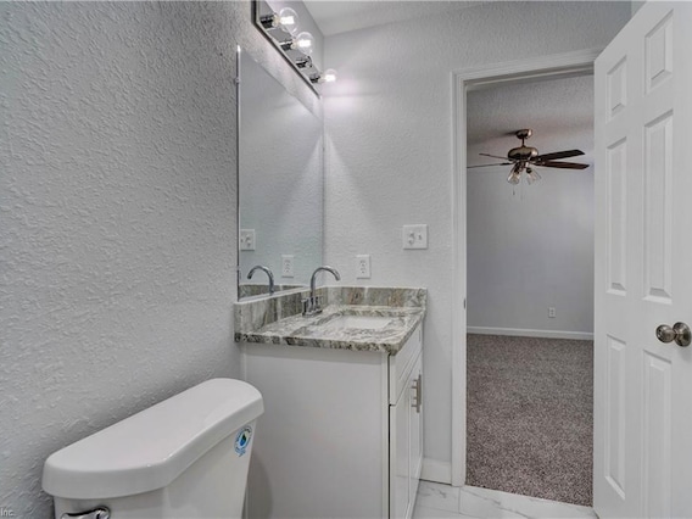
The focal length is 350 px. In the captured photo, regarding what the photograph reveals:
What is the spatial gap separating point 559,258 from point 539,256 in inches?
9.5

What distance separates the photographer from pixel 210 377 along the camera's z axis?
44.7 inches

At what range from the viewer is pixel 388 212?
1.87 m

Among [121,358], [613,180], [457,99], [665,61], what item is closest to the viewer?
[121,358]

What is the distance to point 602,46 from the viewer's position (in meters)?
1.54

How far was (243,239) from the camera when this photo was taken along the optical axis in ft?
4.39

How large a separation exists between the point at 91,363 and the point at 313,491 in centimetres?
80

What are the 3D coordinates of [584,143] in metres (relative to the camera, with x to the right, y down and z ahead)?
(2.69, -1.31, 3.86)

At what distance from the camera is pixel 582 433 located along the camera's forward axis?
2100 mm

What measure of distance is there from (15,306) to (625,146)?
5.87ft

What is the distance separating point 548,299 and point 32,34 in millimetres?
5089

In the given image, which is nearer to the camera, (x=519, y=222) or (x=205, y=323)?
(x=205, y=323)

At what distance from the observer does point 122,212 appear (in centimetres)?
86

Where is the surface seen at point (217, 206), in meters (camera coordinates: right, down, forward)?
(-0.43, -0.18, 1.20)

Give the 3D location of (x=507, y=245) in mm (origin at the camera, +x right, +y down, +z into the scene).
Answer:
(2188, -188, 4669)

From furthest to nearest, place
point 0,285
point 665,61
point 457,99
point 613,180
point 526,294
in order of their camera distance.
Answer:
point 526,294, point 457,99, point 613,180, point 665,61, point 0,285

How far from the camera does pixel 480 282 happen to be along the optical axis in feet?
15.8

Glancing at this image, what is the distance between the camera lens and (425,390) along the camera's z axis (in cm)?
178

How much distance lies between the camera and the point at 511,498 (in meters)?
1.59

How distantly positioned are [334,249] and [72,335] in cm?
133

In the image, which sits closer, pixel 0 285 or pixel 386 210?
pixel 0 285

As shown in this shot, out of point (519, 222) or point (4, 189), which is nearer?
point (4, 189)

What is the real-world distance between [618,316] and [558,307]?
361 centimetres
